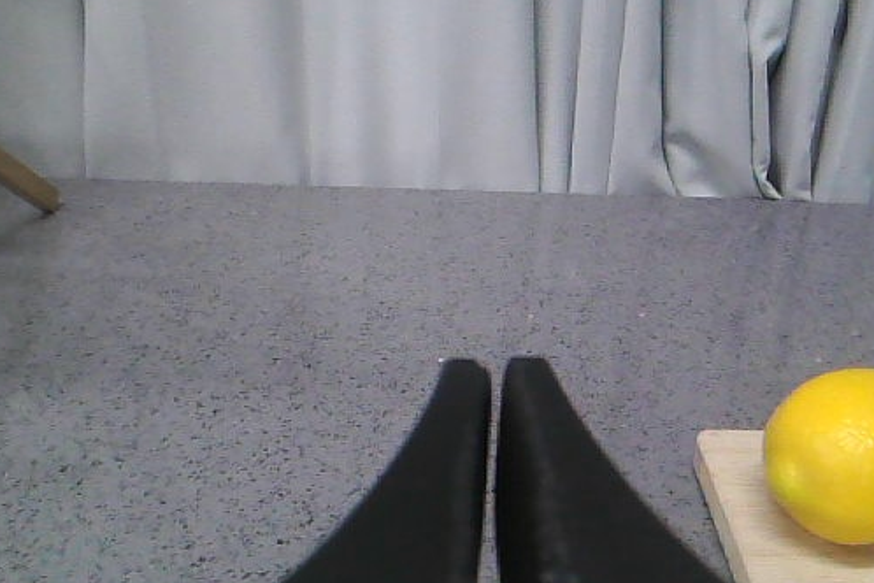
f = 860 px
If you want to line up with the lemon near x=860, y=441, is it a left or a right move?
right
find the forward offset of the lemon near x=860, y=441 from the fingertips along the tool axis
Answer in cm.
17.9 cm along the approach axis.
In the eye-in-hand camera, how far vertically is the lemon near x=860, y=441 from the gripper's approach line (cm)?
Nudge it 14.2 cm down.
